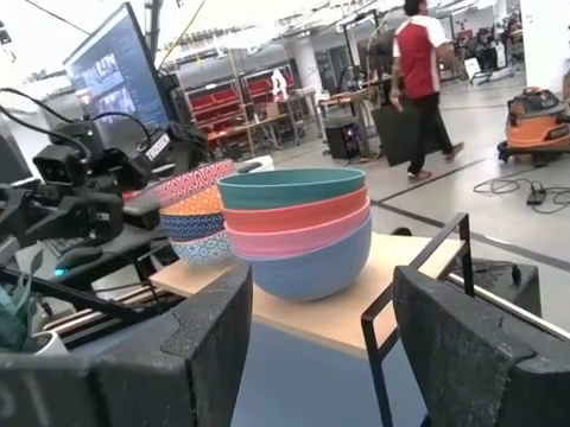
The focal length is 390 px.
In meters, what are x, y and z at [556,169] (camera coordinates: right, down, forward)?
(2.778, -0.456, 3.886)

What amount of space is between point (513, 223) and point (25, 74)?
5535 mm

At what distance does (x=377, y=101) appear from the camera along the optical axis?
6086 mm

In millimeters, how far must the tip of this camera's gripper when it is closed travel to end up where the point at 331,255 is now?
246

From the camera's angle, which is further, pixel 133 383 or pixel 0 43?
pixel 0 43

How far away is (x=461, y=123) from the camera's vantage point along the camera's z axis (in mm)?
6344

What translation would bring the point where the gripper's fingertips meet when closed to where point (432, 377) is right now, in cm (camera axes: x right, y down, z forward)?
(2.2, 1.8, -2.2)

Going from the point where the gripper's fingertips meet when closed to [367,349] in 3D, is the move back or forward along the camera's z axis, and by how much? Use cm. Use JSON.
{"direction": "forward", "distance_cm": 19.9}

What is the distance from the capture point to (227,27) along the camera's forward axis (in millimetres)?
5807

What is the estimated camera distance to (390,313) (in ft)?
1.12

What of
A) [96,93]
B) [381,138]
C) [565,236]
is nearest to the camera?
[96,93]

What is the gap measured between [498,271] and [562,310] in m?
1.20

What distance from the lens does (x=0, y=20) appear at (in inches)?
175.41

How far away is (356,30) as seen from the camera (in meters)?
6.22

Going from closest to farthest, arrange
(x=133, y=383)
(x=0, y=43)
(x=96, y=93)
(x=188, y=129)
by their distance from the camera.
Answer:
(x=133, y=383)
(x=188, y=129)
(x=96, y=93)
(x=0, y=43)

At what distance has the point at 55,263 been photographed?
1.10 metres

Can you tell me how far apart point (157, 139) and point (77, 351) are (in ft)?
1.48

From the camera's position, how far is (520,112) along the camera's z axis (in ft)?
15.06

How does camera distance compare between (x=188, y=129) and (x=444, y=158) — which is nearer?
(x=188, y=129)

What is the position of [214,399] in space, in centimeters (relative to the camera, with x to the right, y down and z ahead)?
(-1.4, 3.8, 7.8)

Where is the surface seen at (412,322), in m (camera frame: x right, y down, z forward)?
(0.032, 0.028, 0.097)

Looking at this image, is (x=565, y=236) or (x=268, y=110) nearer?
(x=565, y=236)

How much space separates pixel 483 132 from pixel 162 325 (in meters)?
6.58

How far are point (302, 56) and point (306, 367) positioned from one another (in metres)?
6.46

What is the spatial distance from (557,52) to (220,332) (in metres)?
6.13

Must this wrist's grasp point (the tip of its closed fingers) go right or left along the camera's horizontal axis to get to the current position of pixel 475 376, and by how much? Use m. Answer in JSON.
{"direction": "right", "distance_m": 0.024}

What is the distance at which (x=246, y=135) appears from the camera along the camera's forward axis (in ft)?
20.44
